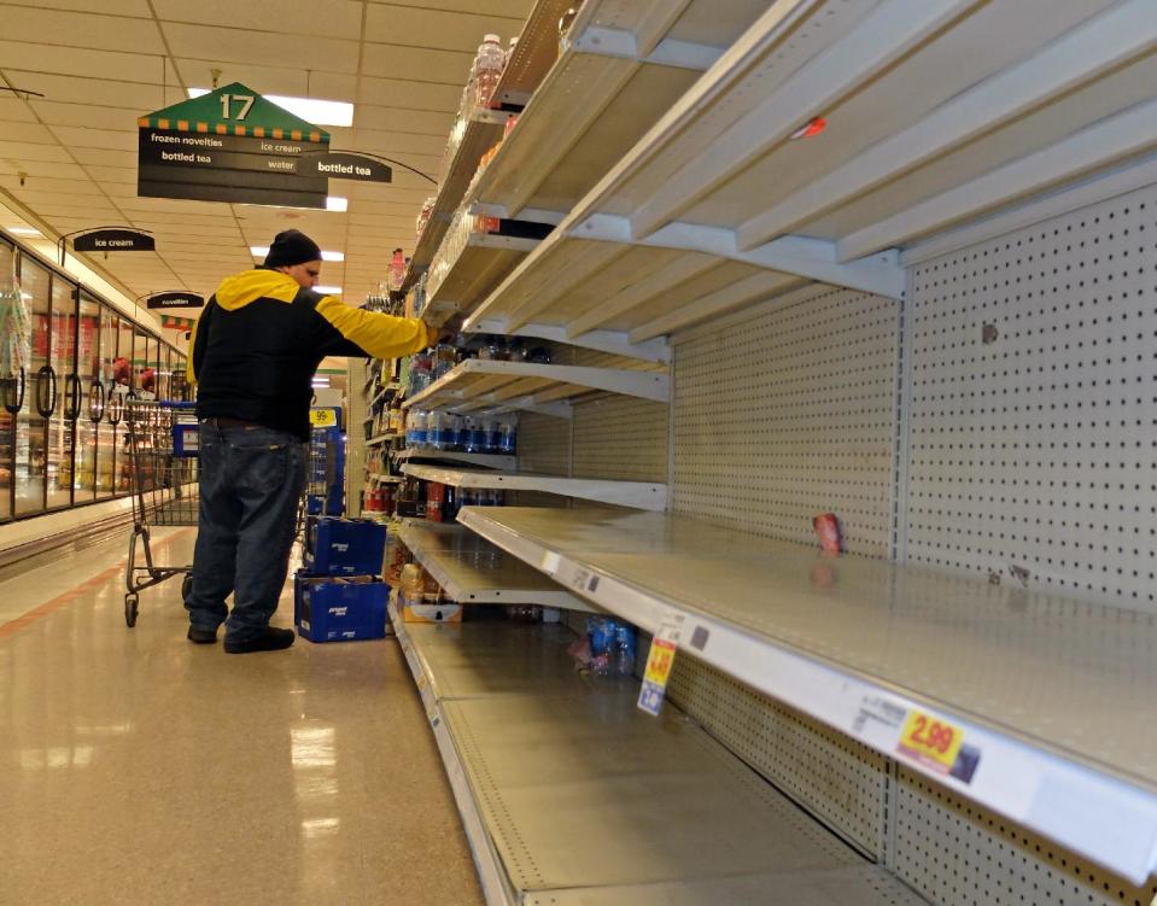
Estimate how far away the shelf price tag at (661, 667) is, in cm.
110.8
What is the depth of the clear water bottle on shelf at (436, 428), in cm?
528.9
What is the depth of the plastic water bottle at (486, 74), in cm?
304.5
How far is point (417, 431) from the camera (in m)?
5.398
